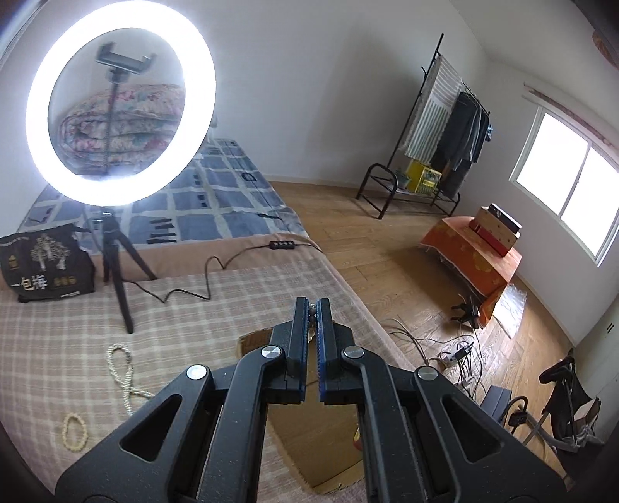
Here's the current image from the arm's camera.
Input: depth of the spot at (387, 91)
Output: ~169.3 centimeters
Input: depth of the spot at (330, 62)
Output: ~133.5 centimeters
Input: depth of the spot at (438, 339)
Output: ~96.9 centimeters
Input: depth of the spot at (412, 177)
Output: ~200.1 centimeters
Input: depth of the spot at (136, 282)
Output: ~37.7 centimeters
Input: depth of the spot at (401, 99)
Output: ~180.9 centimeters
